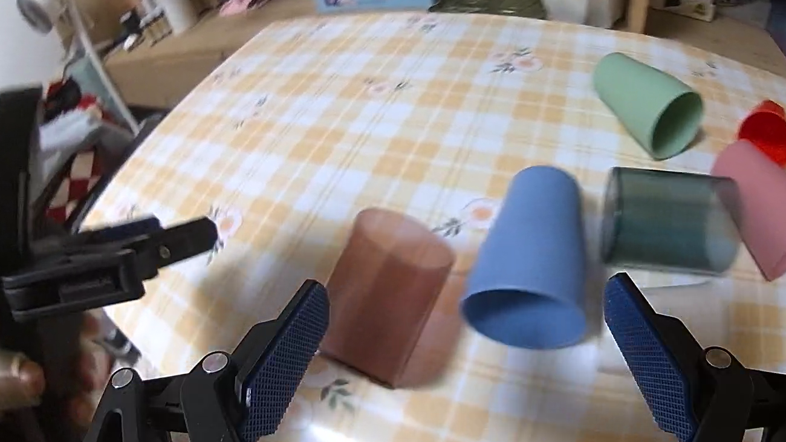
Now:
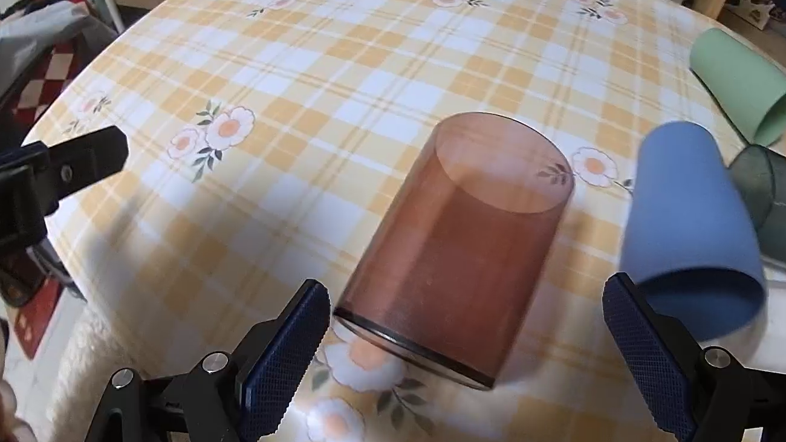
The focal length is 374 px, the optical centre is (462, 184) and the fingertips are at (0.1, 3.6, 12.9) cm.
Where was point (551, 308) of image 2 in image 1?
[441, 329]
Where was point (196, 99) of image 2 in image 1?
[202, 203]
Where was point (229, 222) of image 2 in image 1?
[231, 289]
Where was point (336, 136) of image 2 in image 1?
[296, 222]
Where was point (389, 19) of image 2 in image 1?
[334, 116]
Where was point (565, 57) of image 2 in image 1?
[471, 120]
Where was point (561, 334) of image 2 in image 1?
[448, 347]
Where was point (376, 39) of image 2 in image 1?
[324, 137]
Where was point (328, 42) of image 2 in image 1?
[290, 146]
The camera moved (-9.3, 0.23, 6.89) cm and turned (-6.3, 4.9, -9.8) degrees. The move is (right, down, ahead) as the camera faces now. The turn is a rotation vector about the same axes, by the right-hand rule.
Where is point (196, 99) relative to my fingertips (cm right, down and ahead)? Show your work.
In image 1: (202, 203)
Lens distortion: too large to triangulate
Estimated depth: about 23.0 cm
Right of the camera: about -20.7 cm
Down from the camera: about -6.6 cm
Offset = (right, down, depth) - fingertips = (-20.7, -6.6, 23.0) - (0.1, 3.6, 12.9) = (-20.8, -10.2, 10.1) cm
Would the fingertips close on that exact spot? no
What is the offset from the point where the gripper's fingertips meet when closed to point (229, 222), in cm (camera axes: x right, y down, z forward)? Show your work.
In image 1: (231, 289)
Lens distortion: too large to triangulate
Estimated depth: about 17.7 cm
Right of the camera: about -12.9 cm
Down from the camera: about 2.1 cm
Offset = (right, down, depth) - fingertips = (-12.9, 2.1, 17.7) - (0.1, 3.6, 12.9) = (-13.0, -1.5, 4.8) cm
Would the fingertips close on that exact spot? no
